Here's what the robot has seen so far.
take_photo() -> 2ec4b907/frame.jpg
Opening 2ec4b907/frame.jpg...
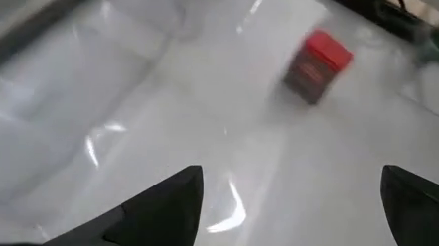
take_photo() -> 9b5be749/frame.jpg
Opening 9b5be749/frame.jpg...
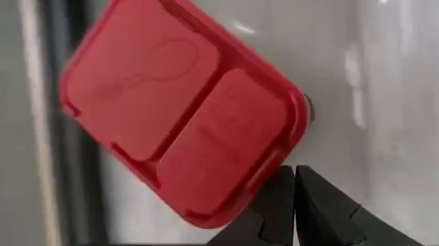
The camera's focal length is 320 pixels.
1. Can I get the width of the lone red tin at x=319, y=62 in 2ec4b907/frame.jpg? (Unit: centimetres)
6.2 cm
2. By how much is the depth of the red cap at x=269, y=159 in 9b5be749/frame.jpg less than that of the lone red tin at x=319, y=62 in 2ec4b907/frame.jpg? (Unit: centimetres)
33.1 cm
